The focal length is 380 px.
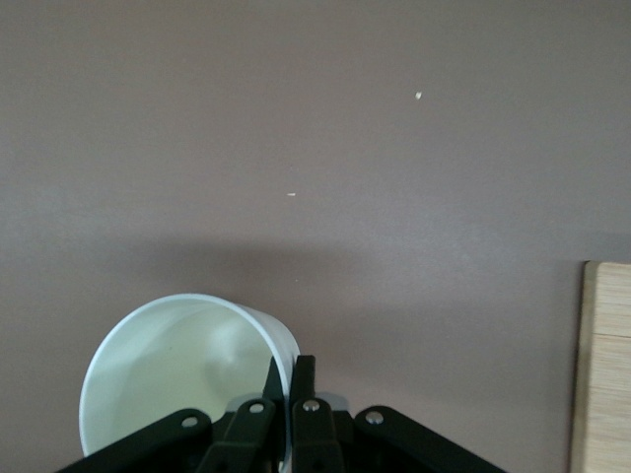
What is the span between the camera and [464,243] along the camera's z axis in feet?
0.955

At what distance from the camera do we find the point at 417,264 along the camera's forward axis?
293mm

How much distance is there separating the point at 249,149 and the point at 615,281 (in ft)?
0.944

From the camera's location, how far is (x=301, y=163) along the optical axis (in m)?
0.301

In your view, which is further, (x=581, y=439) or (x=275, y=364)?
(x=581, y=439)

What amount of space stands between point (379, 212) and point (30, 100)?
303 mm

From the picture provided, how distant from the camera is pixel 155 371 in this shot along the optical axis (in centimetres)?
17.7

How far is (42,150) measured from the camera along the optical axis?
31.3cm

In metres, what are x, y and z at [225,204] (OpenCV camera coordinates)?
(-0.073, -0.027, 0.303)

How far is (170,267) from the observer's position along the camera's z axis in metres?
0.304

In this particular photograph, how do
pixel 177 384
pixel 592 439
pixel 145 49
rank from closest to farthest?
pixel 177 384 < pixel 592 439 < pixel 145 49

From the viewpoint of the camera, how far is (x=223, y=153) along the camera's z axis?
0.305 metres

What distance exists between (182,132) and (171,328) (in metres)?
0.181

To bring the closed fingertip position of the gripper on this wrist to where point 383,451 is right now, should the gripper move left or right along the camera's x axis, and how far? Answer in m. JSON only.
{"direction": "right", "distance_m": 0.028}

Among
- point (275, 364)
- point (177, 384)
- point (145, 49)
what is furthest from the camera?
point (145, 49)

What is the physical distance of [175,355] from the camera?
189 mm

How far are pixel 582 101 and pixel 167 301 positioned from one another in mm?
324

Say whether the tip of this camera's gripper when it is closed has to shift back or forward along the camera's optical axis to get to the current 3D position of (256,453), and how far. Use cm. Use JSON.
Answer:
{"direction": "back", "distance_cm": 7.1}

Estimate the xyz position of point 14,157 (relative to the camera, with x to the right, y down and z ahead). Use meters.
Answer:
(-0.253, -0.067, 0.314)

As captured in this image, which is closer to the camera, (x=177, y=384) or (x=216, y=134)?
(x=177, y=384)

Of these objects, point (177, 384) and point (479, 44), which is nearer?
point (177, 384)

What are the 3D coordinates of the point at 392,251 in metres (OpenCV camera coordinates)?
(0.058, 0.011, 0.294)

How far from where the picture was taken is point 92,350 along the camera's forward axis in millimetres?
306

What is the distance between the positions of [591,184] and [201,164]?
0.302 meters

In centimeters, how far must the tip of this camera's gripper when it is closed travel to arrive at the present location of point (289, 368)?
1.8

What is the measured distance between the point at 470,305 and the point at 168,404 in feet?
0.717

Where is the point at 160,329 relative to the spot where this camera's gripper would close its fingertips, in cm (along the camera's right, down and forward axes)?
(-6.3, -1.7, 1.4)
